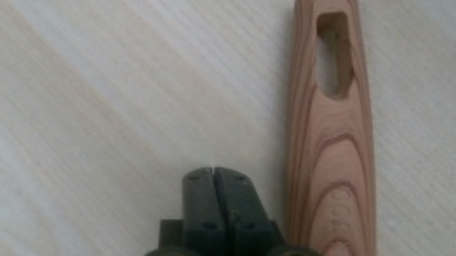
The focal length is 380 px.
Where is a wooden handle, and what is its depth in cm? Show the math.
Location: (331, 215)
Endpoints: (289, 148), (371, 148)
Apparent size = 371 - 289 = 82 px
Real size ≈ 2.2 cm
Distance from the camera = focal length · real size / apparent size = 380 · 2.2 / 82 = 10.2 cm
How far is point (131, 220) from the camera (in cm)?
12.5
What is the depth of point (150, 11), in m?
0.118
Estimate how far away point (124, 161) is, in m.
0.123
